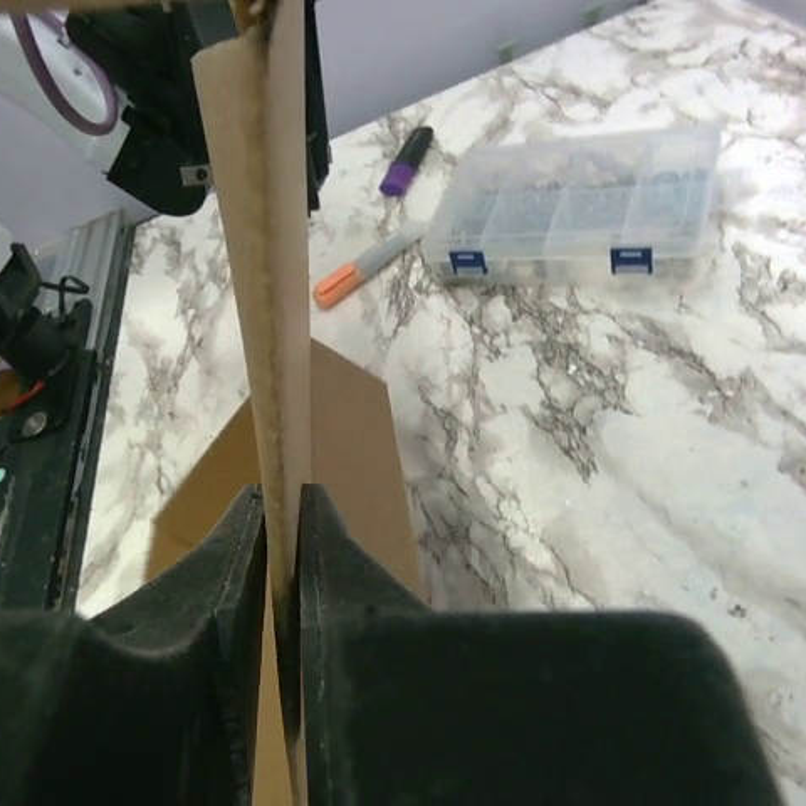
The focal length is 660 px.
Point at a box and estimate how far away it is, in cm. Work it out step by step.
Location: (581, 210)
Endpoints: (428, 226), (710, 199)
Size in pixels = sqrt((710 - 428)^2 + (226 - 199)^2) = 283 px
Physical size: about 20.1 cm
Distance from the camera = focal length * physical size / size in pixels = 660 * 20.1 / 283 = 46.9 cm
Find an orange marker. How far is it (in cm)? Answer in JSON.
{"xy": [380, 256], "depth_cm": 59.5}
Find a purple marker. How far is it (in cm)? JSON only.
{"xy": [402, 172], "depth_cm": 66.4}
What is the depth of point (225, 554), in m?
0.098
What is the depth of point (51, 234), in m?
0.921
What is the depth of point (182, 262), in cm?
75.0
